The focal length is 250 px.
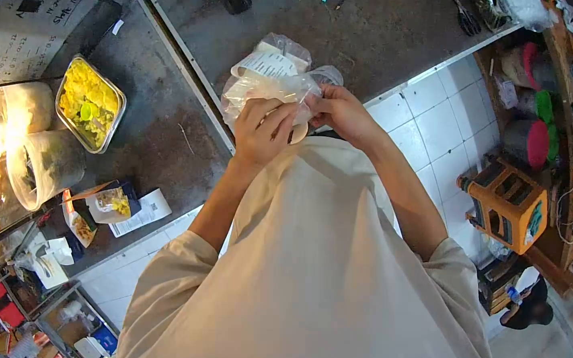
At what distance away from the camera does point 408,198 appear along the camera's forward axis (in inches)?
13.61

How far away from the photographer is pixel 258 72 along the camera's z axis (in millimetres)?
381

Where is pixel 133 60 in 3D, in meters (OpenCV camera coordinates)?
(-0.394, -0.323, 0.513)

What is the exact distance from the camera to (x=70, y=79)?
0.47 meters

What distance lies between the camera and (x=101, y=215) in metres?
0.62

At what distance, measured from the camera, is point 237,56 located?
0.53 m

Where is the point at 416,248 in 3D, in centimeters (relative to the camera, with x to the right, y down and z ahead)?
(21.0, 10.7, 34.5)

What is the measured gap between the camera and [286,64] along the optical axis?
0.41m

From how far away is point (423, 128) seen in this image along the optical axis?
131.4cm

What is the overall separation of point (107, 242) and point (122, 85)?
55.3 cm

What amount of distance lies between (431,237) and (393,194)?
97mm

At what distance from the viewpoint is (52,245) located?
2.268 ft

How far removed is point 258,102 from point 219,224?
209 mm

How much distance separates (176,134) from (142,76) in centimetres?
18.6

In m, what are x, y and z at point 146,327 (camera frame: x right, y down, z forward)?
(-0.153, 0.172, 0.211)

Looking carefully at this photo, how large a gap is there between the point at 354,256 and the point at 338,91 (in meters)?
0.22

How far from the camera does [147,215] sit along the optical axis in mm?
643
